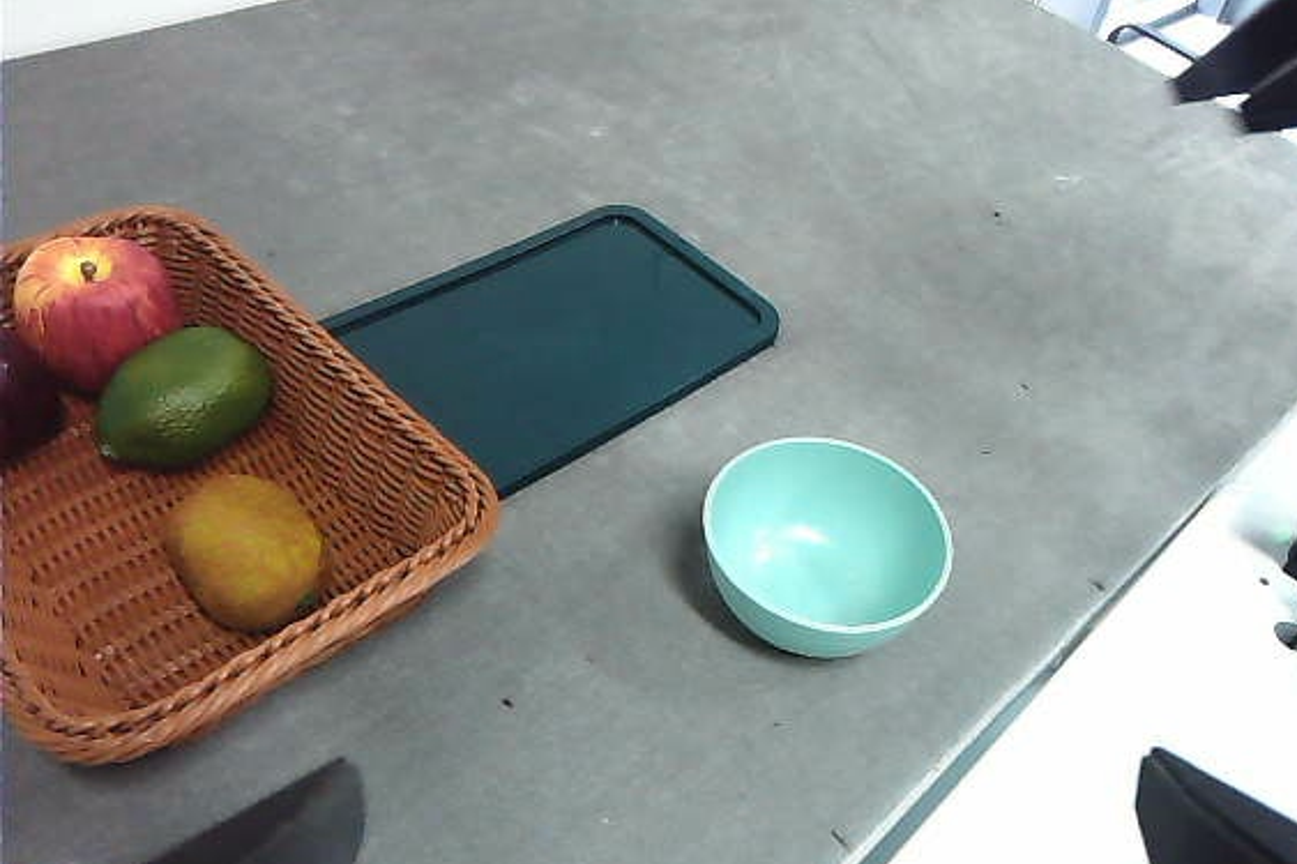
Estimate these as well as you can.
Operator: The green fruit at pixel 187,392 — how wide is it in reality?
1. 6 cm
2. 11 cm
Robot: 1
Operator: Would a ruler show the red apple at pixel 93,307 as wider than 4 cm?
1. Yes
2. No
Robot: 1
